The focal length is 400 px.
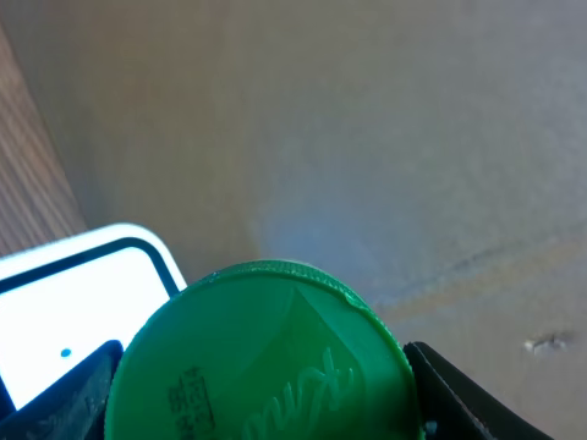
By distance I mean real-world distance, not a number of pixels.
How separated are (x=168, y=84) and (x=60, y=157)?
0.334ft

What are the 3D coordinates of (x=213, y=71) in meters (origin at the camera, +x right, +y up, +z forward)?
(-0.049, 0.091, 0.241)

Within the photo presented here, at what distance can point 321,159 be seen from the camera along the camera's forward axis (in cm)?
21.7

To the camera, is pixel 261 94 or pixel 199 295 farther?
pixel 261 94

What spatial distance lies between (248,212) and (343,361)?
17.1 centimetres

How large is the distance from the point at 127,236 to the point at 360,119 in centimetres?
13.0

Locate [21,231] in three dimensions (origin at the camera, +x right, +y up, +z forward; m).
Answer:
(-0.165, -0.007, 0.232)

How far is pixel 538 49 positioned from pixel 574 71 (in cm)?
1.7

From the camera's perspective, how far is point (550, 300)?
0.18 meters

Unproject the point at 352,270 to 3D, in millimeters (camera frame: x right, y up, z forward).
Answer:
(31, -27, 214)

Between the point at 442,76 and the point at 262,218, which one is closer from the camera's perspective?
the point at 442,76

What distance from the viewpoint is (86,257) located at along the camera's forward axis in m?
0.17

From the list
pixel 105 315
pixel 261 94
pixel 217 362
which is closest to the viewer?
pixel 217 362

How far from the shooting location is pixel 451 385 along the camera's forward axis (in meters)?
0.07

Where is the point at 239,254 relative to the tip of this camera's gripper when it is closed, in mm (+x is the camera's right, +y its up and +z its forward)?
(-29, 13, 148)

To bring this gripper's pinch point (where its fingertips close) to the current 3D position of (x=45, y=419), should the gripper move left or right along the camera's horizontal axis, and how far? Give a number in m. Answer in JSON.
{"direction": "left", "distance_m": 0.034}

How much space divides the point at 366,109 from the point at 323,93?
2.5 cm

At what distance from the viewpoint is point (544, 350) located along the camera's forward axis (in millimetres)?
181

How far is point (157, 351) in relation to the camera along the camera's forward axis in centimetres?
6.9

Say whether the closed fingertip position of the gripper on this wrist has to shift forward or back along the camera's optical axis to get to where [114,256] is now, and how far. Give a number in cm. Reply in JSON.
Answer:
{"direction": "forward", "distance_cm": 8.3}

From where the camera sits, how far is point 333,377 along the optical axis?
7.2 centimetres

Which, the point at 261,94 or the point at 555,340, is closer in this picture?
the point at 555,340

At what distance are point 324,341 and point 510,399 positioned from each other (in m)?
0.16

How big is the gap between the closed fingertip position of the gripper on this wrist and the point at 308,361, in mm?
25

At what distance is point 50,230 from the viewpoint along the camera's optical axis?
0.25 metres

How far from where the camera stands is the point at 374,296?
21.0cm

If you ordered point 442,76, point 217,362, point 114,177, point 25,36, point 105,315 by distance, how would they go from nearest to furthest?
1. point 217,362
2. point 105,315
3. point 442,76
4. point 114,177
5. point 25,36
